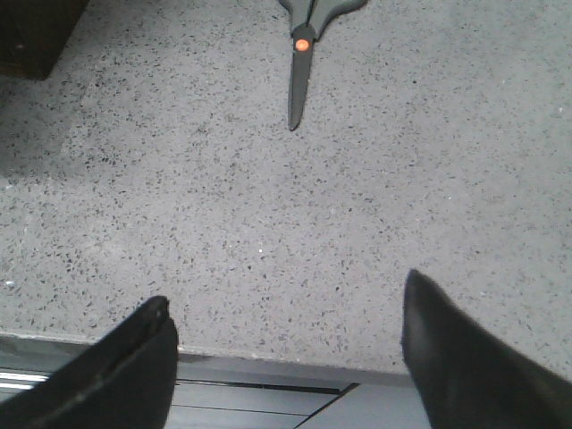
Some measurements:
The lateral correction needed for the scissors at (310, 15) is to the right.
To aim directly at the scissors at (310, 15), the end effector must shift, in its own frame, up.
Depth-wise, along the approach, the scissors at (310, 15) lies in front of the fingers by 29.5 cm.
